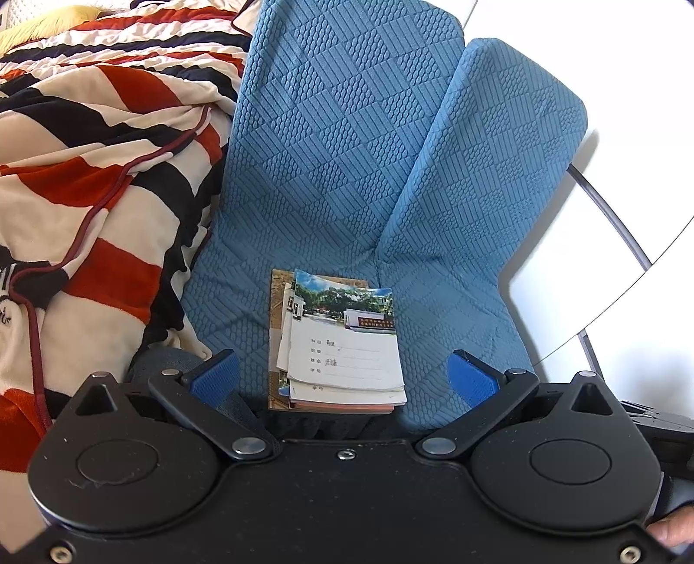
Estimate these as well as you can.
The blue-covered seat @ <329, 182> is how far from the camera? Use a full sentence.
Measured from the camera, the blue-covered seat @ <329, 182> is 0.626 m away.

Relative to the camera, is the surface at <426, 127> farther off than the surface at <359, 47>? True or false?
true

What distance separates the dark tube @ <607, 208> from the camera? Use a full sentence.
The depth of the dark tube @ <607, 208> is 0.566 m.

Camera distance of the surface at <433, 209>? Use a full sentence.
The surface at <433, 209> appears at a camera distance of 0.647 m.

Give the depth of the surface at <371, 165> relative to the camera. Use a full sentence.
The distance from the camera to the surface at <371, 165> is 0.603 m.

